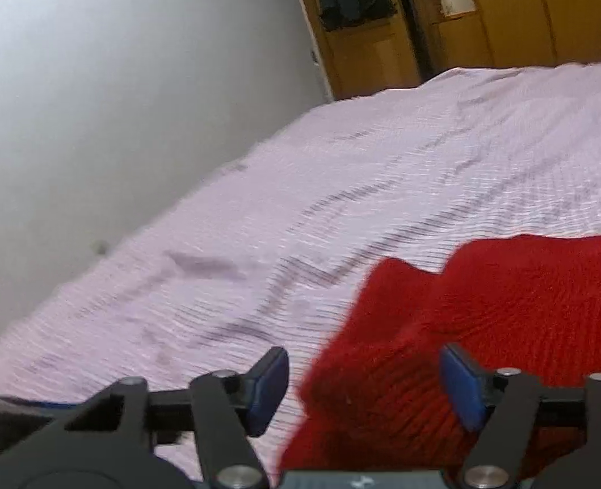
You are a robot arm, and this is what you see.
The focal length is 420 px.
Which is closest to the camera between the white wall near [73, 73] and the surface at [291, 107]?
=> the white wall near [73, 73]
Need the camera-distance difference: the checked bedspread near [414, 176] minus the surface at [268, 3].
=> approx. -2.26 m
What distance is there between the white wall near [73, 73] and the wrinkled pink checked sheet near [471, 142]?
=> approx. 1.84 m
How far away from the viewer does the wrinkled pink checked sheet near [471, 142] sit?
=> approx. 0.66 m
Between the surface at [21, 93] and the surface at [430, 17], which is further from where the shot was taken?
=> the surface at [430, 17]
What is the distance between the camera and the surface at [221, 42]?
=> approx. 2.47 m
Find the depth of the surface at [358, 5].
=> approx. 2.61 m
